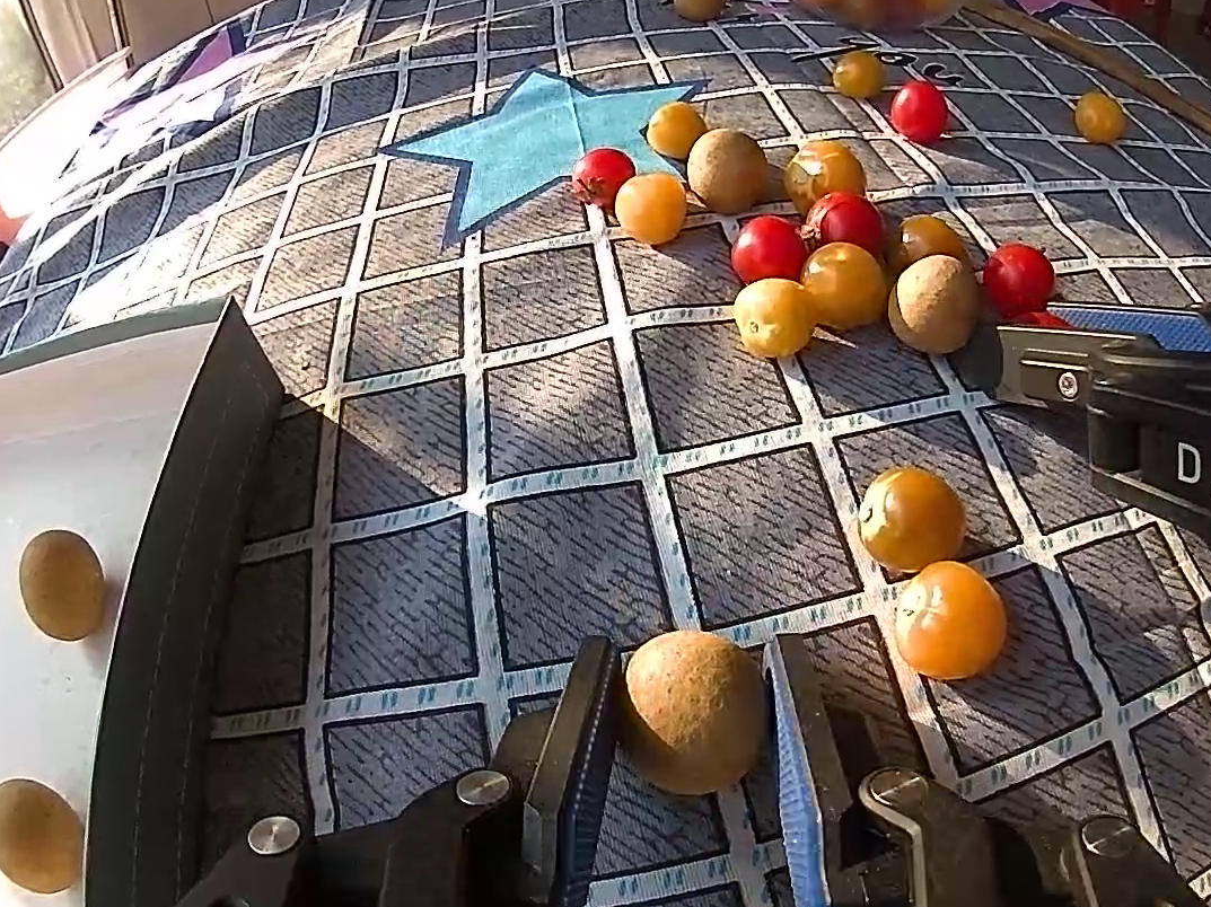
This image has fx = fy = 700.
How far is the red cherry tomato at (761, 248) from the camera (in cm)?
18.2
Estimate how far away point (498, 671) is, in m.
0.129
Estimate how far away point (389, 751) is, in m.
0.118
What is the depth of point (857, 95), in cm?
25.1
